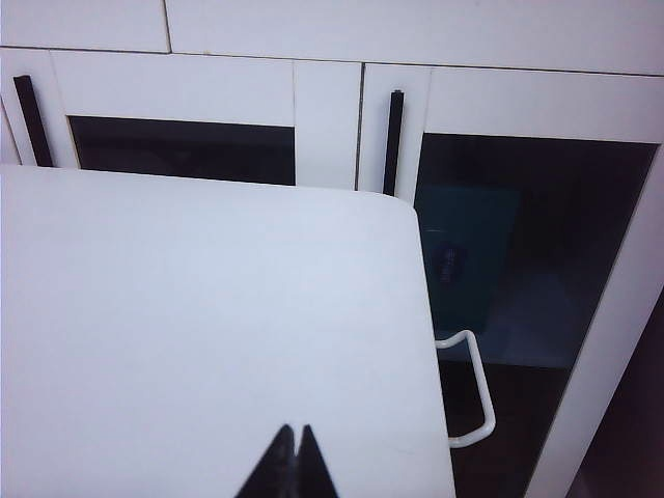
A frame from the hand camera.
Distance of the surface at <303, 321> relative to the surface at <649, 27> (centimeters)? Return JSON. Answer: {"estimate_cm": 44.1}
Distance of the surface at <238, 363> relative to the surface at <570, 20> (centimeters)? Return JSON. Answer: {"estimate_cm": 44.0}
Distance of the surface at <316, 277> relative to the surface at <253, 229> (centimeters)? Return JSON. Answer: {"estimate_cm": 9.2}
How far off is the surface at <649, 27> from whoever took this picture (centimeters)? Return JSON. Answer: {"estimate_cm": 45.4}
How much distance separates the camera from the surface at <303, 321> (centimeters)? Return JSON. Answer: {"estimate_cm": 30.2}
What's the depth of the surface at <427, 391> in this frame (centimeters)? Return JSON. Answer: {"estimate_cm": 25.4}
